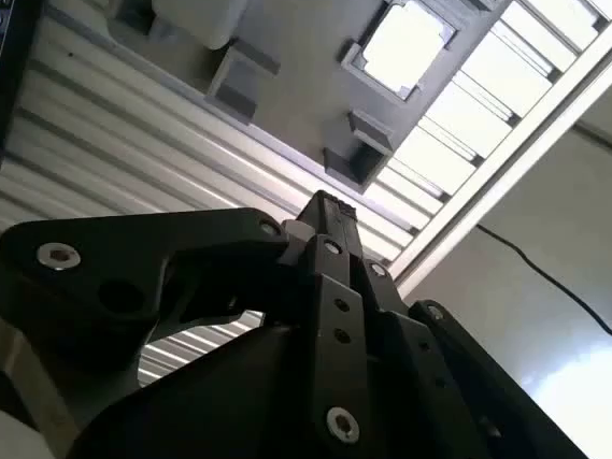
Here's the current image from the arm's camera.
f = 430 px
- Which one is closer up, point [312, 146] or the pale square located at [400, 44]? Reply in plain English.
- The pale square located at [400, 44] is closer.
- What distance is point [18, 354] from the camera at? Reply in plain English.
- 7.0 centimeters or so.
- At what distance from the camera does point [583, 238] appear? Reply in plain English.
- The camera is 55.0 centimeters from point [583, 238].
